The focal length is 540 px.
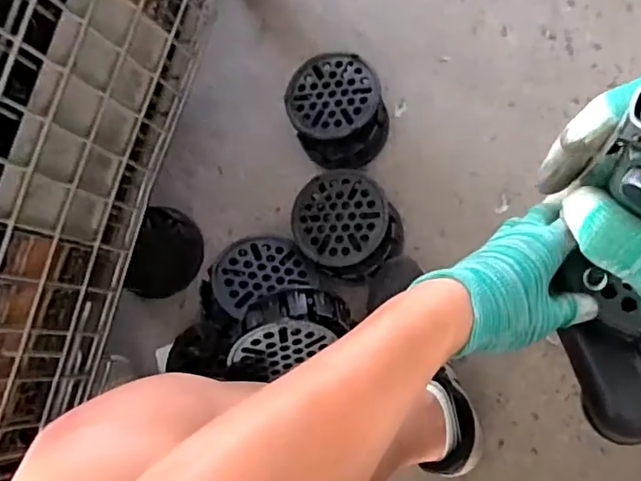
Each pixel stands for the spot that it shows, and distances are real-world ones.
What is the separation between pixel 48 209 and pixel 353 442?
444mm

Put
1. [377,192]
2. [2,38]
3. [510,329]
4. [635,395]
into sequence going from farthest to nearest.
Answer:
[377,192]
[2,38]
[635,395]
[510,329]

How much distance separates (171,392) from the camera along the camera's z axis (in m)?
0.325

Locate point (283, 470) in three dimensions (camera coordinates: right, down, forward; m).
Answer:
(-0.015, 0.100, 0.234)

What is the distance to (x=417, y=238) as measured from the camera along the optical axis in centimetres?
75.4

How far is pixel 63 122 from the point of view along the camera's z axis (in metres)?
0.583

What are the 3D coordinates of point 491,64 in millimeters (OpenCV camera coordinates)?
(250, -254, 758)

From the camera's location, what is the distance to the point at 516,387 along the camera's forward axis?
0.669 m

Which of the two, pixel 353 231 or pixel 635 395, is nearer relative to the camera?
pixel 635 395

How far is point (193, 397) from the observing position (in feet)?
1.071

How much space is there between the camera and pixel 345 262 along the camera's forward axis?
73.0 cm

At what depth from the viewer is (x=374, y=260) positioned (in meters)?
0.726

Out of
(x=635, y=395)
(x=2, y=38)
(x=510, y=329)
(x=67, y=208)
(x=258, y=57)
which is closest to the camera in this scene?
(x=510, y=329)

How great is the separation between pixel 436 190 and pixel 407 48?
0.728 ft

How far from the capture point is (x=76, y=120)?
593 millimetres

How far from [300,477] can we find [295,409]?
0.031 metres

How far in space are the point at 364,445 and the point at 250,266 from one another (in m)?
0.509

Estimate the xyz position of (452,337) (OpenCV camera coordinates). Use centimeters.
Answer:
(8.0, 5.8, 30.8)

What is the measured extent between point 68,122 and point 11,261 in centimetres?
14.4

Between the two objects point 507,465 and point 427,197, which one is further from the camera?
point 427,197

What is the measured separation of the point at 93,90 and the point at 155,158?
0.125 metres

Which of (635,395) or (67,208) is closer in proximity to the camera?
(635,395)

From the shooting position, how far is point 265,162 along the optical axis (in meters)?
0.850
